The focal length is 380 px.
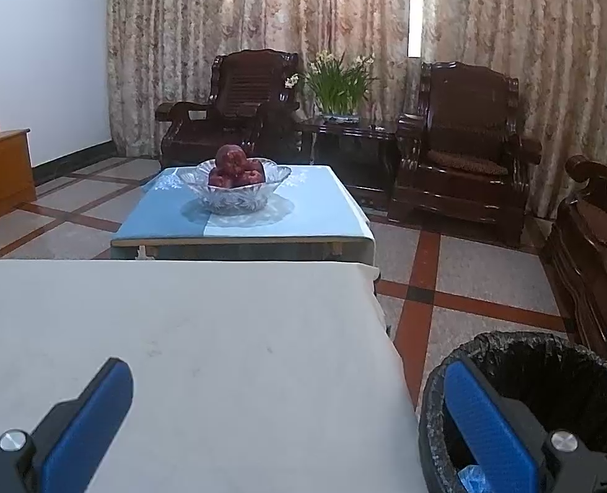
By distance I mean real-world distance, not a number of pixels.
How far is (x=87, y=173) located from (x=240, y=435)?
3.519 meters

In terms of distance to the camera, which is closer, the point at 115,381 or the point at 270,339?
the point at 115,381

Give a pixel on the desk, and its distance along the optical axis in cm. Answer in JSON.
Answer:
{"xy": [163, 347], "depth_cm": 47.2}

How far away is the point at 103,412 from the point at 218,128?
287.9 centimetres

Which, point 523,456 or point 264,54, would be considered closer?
point 523,456

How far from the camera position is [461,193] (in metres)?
1.989

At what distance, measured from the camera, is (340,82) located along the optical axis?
217.2 cm

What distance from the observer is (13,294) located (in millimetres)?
551

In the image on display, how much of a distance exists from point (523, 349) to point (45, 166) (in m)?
3.797

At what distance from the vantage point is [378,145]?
2.361 meters

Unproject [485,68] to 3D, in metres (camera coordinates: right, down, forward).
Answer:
(1.290, -1.258, 2.252)

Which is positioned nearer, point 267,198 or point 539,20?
point 267,198

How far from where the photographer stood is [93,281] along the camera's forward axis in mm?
609

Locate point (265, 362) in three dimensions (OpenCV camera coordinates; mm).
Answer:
(-47, 145, 461)

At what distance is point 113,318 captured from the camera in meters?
0.519

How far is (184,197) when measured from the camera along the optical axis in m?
1.000

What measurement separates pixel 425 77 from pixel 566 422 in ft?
8.248

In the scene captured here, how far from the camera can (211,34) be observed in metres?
2.921
